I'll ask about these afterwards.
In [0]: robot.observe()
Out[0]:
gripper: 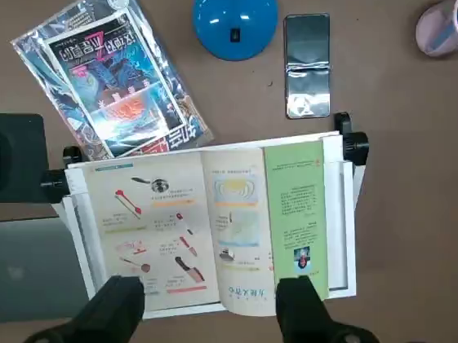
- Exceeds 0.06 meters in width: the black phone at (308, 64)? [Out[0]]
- yes
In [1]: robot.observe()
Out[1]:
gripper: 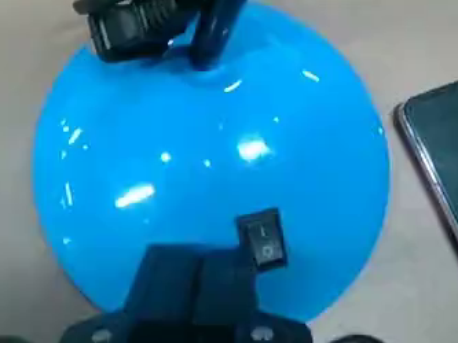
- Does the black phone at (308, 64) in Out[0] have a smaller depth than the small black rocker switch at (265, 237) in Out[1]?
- no
